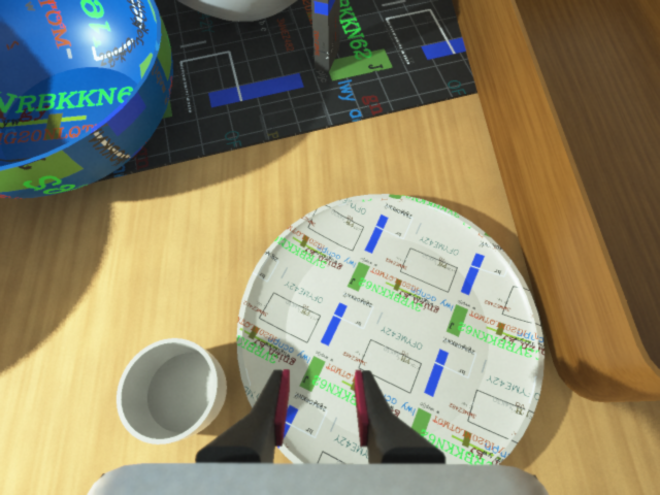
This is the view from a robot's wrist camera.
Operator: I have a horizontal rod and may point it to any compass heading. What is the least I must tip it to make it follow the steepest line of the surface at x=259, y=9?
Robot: 53°.
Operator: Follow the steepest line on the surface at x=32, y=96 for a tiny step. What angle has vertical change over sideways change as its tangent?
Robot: 0°.
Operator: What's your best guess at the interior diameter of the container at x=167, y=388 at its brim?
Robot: 1.6in.
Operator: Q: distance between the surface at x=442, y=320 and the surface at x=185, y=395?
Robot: 5.3in.
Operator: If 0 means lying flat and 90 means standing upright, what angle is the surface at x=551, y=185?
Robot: 90°.
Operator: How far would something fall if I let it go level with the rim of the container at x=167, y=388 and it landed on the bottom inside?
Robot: 0.9in.
